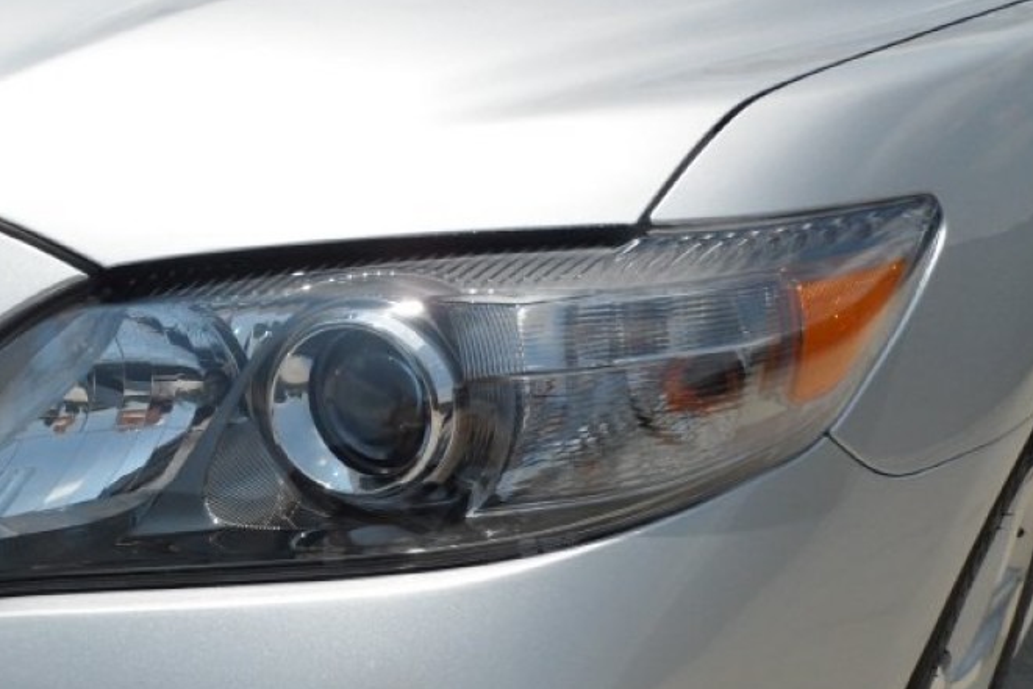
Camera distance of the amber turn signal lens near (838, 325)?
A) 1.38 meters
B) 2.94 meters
A
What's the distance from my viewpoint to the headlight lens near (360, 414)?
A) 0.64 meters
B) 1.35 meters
B
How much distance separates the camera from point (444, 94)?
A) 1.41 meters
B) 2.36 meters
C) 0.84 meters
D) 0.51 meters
A
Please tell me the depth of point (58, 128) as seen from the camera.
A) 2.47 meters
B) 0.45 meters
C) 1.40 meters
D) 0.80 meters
C
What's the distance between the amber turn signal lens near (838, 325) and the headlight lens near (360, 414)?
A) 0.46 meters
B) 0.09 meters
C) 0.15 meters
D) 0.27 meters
D
